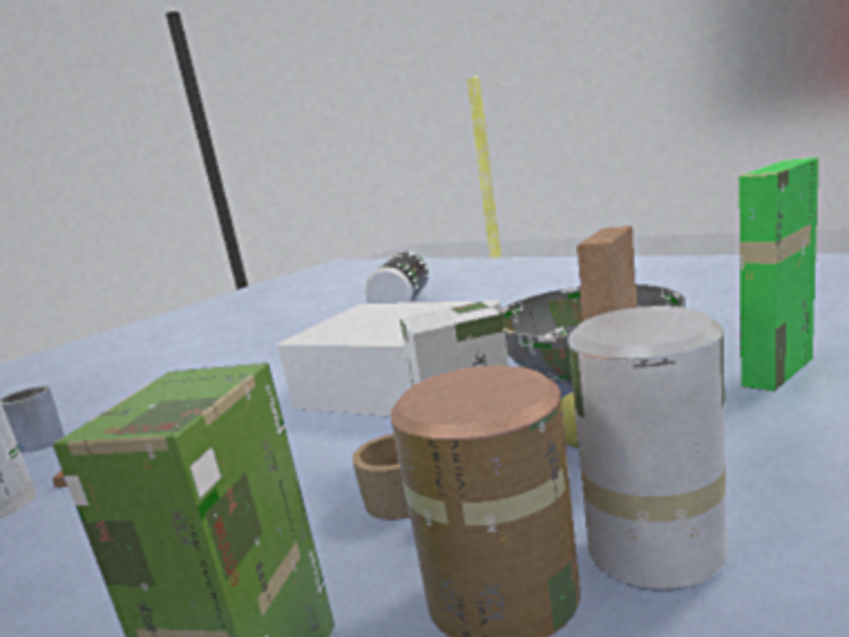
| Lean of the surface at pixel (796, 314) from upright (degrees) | 0° |
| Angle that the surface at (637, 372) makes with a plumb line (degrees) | 0° |
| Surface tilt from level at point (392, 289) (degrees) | 90° |
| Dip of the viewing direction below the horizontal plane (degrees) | 14° |
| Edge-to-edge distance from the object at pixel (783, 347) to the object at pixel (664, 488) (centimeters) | 19.1 cm |
